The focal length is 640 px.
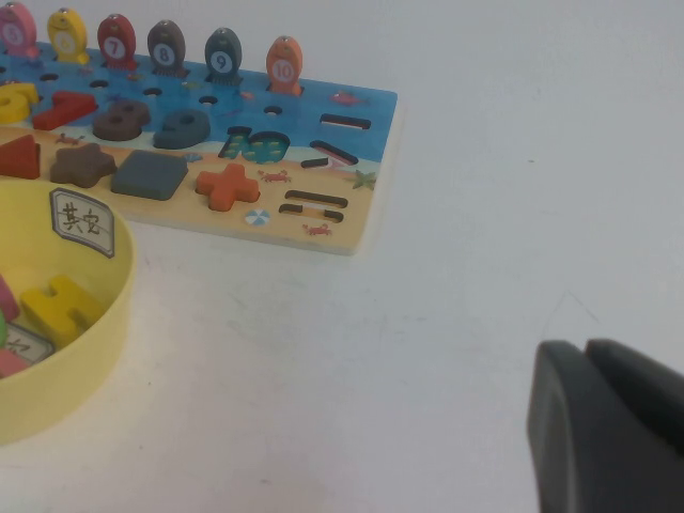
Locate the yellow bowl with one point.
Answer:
(108, 300)

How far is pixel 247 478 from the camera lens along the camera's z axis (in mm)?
237

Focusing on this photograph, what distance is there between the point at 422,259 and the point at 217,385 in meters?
0.126

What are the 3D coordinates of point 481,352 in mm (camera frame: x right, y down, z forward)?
(66, 39, 287)

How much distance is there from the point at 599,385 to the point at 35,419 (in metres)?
0.206

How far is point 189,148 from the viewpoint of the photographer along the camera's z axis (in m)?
0.390

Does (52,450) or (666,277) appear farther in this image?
(666,277)

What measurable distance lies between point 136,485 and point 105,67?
327 mm

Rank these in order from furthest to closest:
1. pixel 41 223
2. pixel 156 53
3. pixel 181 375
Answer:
pixel 156 53 > pixel 41 223 > pixel 181 375

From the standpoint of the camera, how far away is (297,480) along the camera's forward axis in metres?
0.238

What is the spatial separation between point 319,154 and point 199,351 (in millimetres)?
162

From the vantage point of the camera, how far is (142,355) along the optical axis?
27.8 centimetres

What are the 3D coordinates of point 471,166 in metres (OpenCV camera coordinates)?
(0.086, -0.061, 0.400)

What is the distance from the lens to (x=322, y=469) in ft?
0.792

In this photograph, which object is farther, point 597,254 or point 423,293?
point 597,254

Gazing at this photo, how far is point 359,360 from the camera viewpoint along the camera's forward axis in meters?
0.281

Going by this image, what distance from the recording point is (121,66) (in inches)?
18.09

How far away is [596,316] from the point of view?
30.7 centimetres
